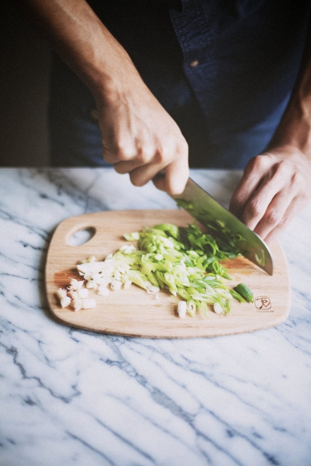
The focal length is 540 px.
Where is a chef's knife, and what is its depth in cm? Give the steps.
Location: (229, 221)
Opposite edges: (184, 190), (272, 266)
Size in pixels = sqrt((272 - 184)^2 + (266 - 190)^2) = 116 px
True size ≈ 14.7 cm
Depth = focal length * true size / size in pixels = 540 * 14.7 / 116 = 68.4 cm
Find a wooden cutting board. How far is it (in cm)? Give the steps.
Location: (146, 304)
Opposite edges: (47, 262), (288, 310)
Size in pixels = sqrt((288 - 47)^2 + (310 - 262)^2) = 246 px
True size ≈ 28.6 cm
Depth = focal length * true size / size in pixels = 540 * 28.6 / 246 = 62.8 cm
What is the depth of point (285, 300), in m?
0.64
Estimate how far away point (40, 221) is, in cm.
73.1
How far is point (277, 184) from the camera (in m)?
0.67
